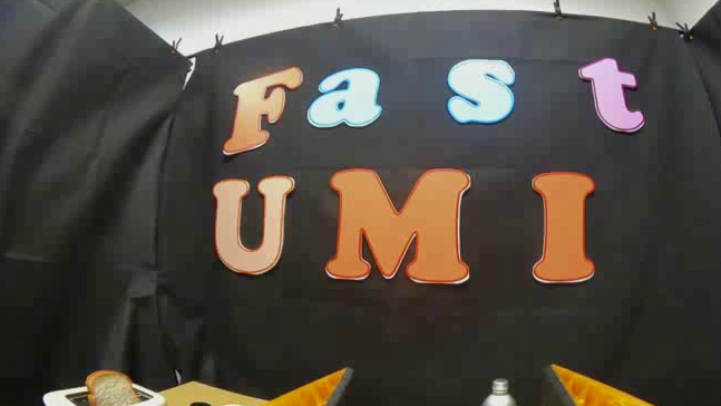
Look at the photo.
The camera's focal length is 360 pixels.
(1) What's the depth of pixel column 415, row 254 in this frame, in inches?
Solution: Pixel column 415, row 254 sits about 34.4 in away.
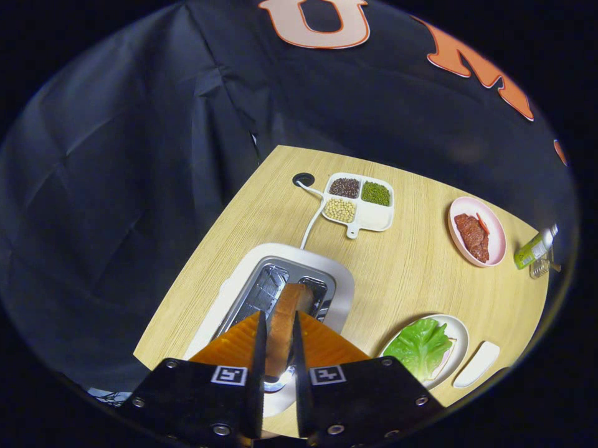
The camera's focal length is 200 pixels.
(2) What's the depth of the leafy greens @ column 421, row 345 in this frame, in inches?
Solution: The leafy greens @ column 421, row 345 sits about 8.8 in away.
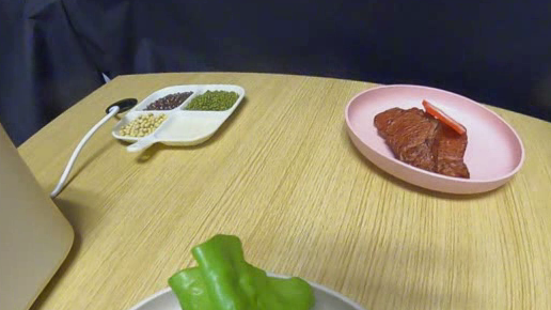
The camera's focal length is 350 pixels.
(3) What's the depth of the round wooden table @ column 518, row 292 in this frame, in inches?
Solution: The round wooden table @ column 518, row 292 sits about 7.7 in away.
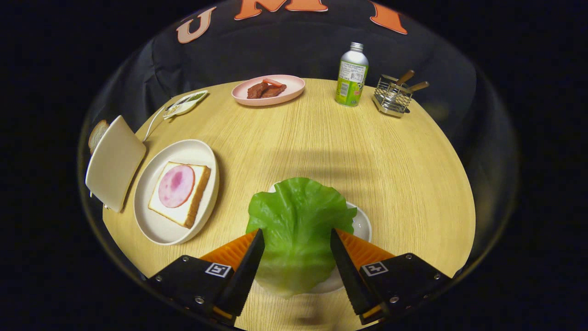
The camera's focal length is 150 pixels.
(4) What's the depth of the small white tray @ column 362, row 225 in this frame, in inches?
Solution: The small white tray @ column 362, row 225 sits about 6.2 in away.
